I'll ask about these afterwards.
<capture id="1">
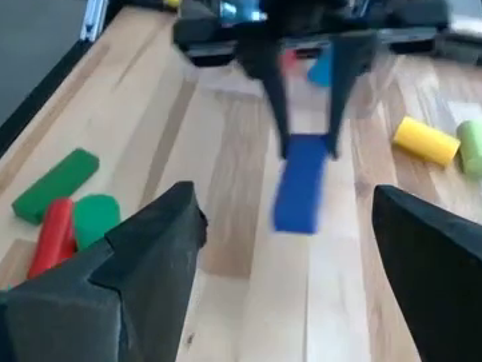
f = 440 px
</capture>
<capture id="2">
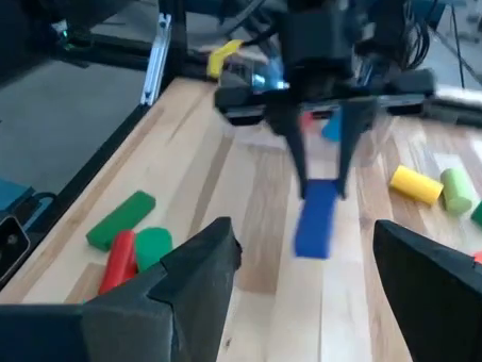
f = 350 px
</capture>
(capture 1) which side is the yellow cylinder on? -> Right.
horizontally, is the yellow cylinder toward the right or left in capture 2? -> Right.
